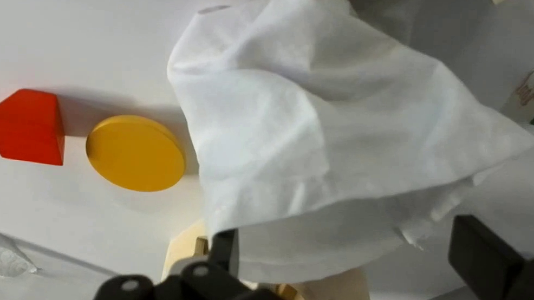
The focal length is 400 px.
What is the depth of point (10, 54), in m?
0.25
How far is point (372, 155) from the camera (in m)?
0.16
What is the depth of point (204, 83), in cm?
19.7
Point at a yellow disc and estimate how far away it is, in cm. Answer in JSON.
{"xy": [135, 154], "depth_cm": 29.1}
